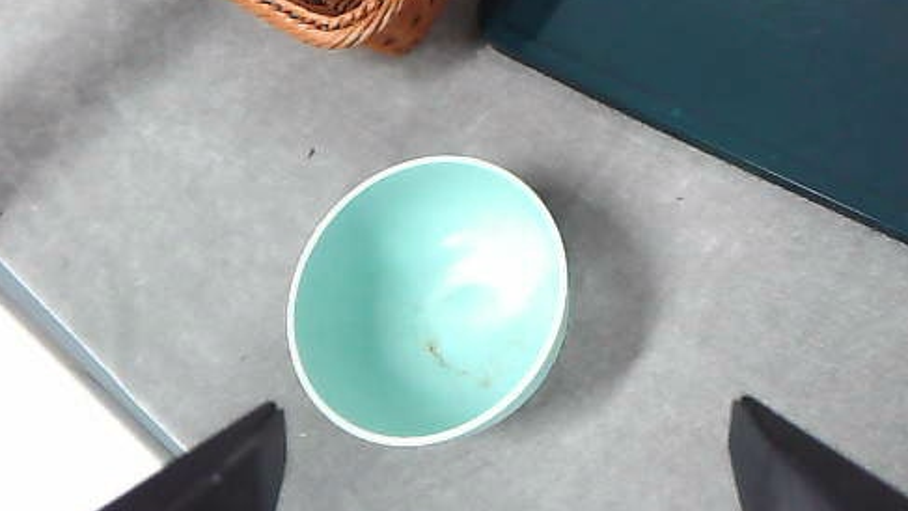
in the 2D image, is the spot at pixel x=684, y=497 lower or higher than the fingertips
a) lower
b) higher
a
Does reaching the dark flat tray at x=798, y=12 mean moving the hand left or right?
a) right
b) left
a
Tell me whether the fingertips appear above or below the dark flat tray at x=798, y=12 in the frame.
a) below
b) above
a
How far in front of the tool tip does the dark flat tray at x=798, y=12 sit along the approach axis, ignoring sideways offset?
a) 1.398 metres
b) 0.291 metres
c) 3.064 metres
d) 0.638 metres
b
